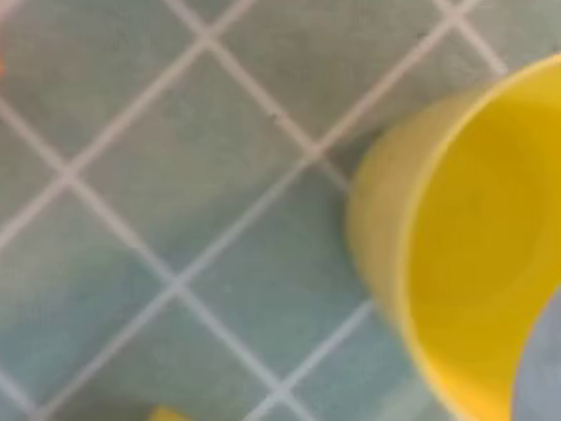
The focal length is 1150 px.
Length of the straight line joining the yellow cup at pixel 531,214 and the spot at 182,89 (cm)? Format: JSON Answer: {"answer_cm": 9.2}
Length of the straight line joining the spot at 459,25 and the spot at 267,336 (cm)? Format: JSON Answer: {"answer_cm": 9.2}
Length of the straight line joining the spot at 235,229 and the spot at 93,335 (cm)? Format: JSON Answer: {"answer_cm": 4.4}
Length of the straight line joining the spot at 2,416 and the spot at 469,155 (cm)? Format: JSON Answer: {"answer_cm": 13.3}
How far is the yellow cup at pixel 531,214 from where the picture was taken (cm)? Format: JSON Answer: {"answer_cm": 29.2}
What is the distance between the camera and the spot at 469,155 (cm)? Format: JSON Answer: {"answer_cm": 29.0}
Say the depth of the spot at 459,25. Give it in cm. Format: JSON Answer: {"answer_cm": 29.6}
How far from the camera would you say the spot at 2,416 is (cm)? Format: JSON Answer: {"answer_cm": 28.0}
